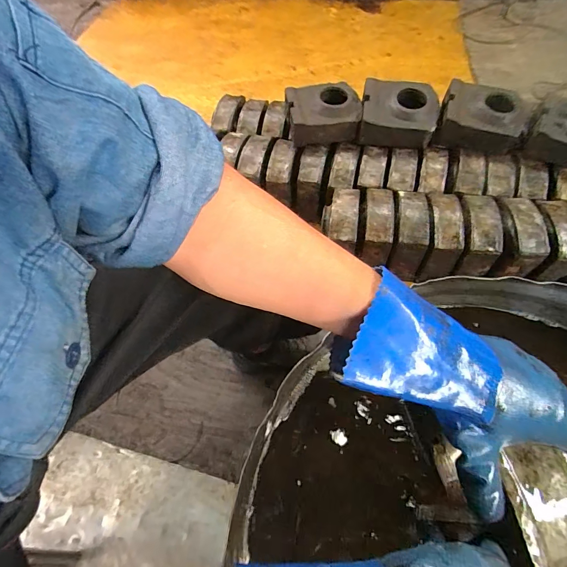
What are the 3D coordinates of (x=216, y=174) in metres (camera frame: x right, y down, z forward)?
(-0.048, -0.078, 0.255)

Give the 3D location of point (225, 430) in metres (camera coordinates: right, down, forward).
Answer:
(-0.124, 0.314, 0.762)

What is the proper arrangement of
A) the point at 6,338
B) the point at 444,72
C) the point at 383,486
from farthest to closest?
1. the point at 444,72
2. the point at 383,486
3. the point at 6,338

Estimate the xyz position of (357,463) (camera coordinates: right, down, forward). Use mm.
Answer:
(93, 228, 449)

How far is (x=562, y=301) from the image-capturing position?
45.0 cm

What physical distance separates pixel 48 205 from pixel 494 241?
803 millimetres

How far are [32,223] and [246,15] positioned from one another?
6.608ft

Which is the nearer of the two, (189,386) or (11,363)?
(11,363)

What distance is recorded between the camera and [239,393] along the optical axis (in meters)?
0.802

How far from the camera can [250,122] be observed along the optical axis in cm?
105.4

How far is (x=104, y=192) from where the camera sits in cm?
21.8

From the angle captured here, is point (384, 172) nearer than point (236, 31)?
Yes

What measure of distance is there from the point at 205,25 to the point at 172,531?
6.570ft

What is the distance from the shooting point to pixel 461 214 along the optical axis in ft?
2.630

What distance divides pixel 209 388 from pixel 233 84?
4.376 feet

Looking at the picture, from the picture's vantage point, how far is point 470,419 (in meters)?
0.269

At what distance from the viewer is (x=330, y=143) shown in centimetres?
94.5

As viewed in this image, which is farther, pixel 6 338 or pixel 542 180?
pixel 542 180

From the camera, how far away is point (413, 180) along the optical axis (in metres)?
0.879

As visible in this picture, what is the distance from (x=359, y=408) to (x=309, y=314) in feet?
0.794

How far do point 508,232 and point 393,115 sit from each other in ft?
1.312

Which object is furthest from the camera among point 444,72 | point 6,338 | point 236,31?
point 236,31

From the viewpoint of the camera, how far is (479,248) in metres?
0.765
